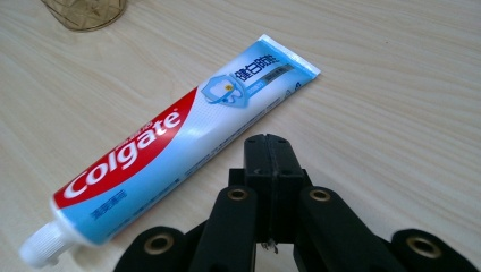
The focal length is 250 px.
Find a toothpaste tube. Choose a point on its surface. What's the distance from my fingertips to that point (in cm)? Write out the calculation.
Where the fingertips would meet: pixel (259, 150), depth ~ 11.2 cm
Toothpaste tube: pixel (149, 163), depth ~ 13.4 cm
Ahead = object depth - fingertip depth = 13.4 - 11.2 = 2.2 cm
Right of the fingertips ~ -5.8 cm
Down from the fingertips ~ 0.9 cm
Distance = sqrt(ahead**2 + right**2 + down**2) = sqrt(2.2**2 + (-5.8)**2 + 0.9**2) = 6.3 cm
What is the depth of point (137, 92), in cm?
20.0
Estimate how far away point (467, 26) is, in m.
0.207
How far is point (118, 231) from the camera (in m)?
0.133
